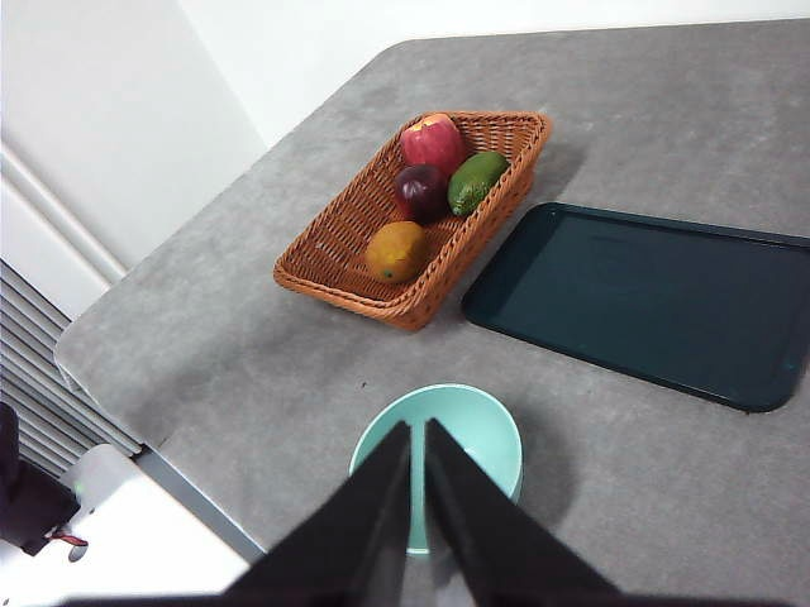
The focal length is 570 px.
The width across the orange fruit located at x=396, y=251 works out to 0.059 m.
Along the camera's viewing axis, the green fruit located at x=479, y=183 is 0.567 m out.
The real-world distance between the orange fruit located at x=396, y=251 and the dark red-purple fruit located at x=423, y=194 is approximately 0.081 m.
Between the red apple located at x=432, y=141 and the dark flat tray located at x=647, y=301, the more distant from the lens is the red apple.
